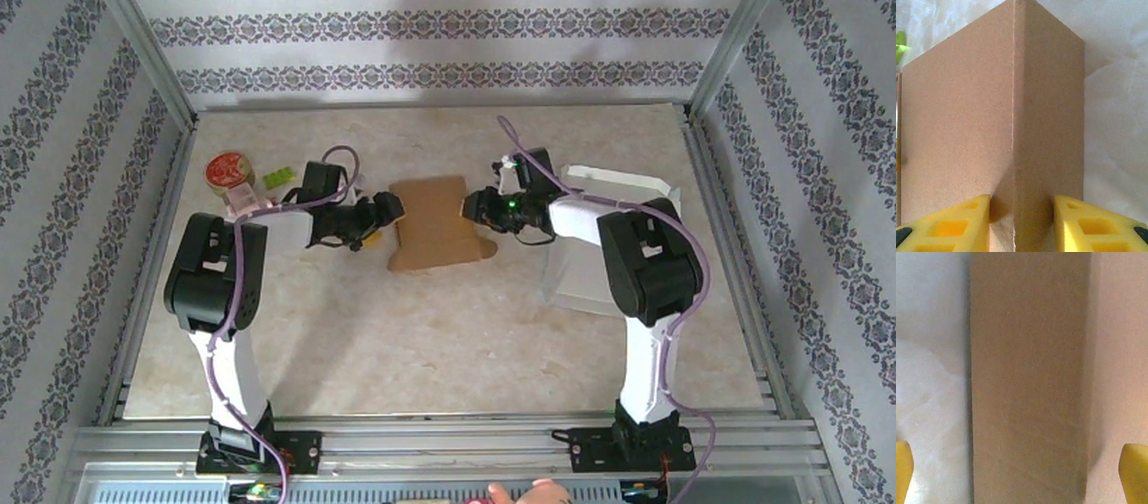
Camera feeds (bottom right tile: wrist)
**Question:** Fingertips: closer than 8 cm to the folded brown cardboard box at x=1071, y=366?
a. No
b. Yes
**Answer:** b. Yes

